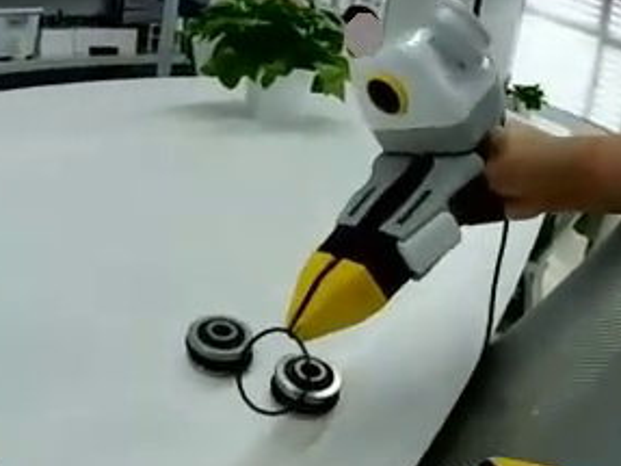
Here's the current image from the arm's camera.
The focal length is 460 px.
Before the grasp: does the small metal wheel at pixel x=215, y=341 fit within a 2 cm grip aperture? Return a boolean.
false
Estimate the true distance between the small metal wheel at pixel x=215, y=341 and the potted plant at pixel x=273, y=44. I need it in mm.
roughly 756 mm
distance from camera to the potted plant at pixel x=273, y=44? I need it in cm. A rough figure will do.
roughly 86 cm
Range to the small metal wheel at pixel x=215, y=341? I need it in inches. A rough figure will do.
roughly 11 in
